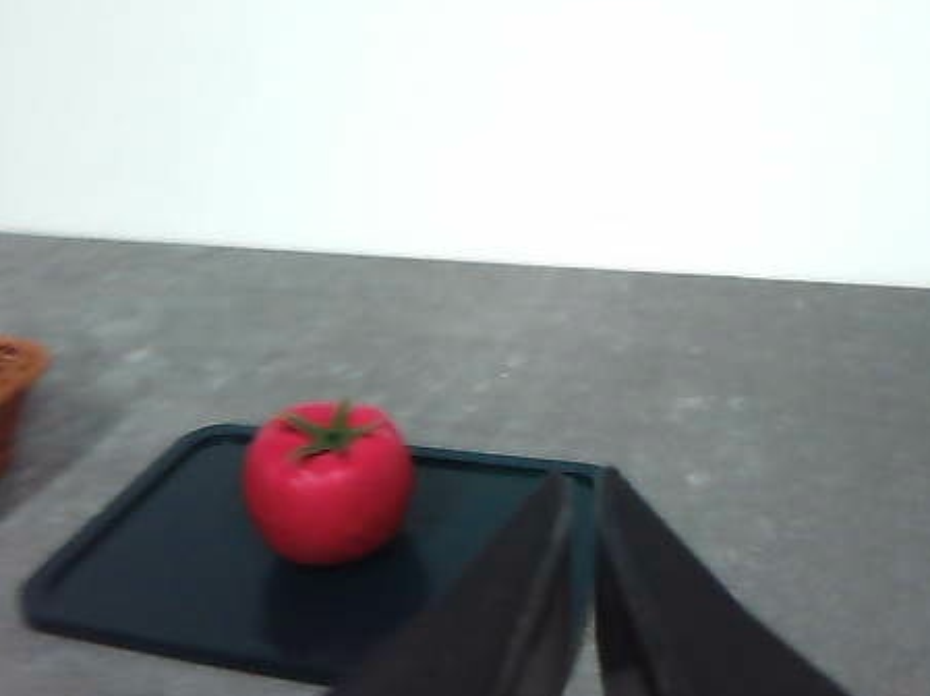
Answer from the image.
I need the width of the tomato. [cm] Roughly is fine. Leave out the unit.
Answer:
8
How far from the tomato seen at (328,481) is the tray seen at (150,578) (cm)? Roughly is fine. Leave out the unit.
Answer:
11
